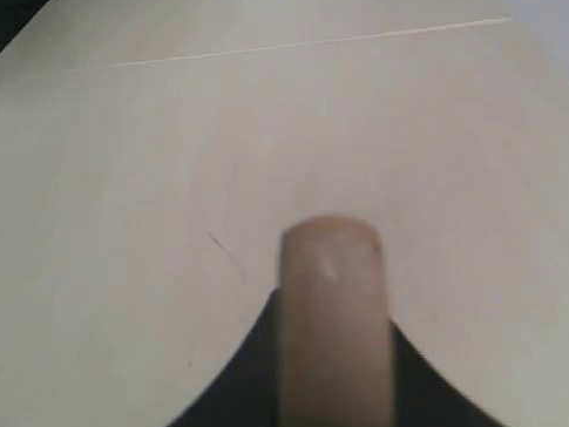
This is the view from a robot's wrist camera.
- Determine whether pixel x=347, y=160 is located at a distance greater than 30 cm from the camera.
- yes
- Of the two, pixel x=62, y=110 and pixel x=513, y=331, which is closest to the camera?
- pixel x=513, y=331
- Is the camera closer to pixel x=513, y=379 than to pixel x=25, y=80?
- yes
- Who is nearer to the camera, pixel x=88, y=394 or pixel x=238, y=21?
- pixel x=88, y=394
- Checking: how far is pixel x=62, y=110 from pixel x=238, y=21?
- 28.5 cm
